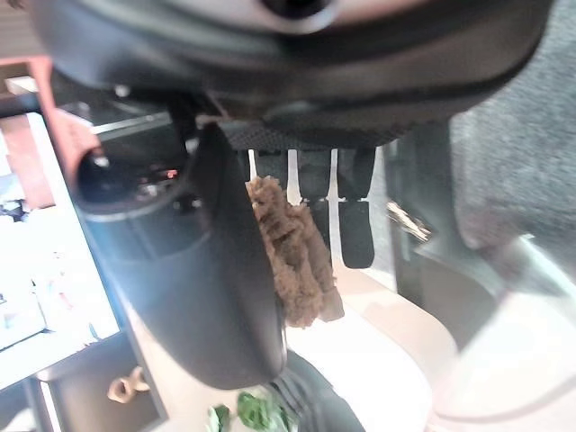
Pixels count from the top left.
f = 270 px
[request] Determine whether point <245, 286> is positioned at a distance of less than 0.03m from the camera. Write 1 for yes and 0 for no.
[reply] 0
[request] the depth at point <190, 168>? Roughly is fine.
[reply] approximately 0.06m
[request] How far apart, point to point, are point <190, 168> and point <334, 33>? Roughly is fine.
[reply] approximately 0.04m
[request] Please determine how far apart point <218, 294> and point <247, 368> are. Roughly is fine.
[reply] approximately 0.04m
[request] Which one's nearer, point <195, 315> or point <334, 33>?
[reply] point <334, 33>
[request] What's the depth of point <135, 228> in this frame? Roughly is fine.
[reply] approximately 0.05m
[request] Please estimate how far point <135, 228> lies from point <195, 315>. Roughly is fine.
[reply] approximately 0.03m
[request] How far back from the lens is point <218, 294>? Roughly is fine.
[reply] approximately 0.07m
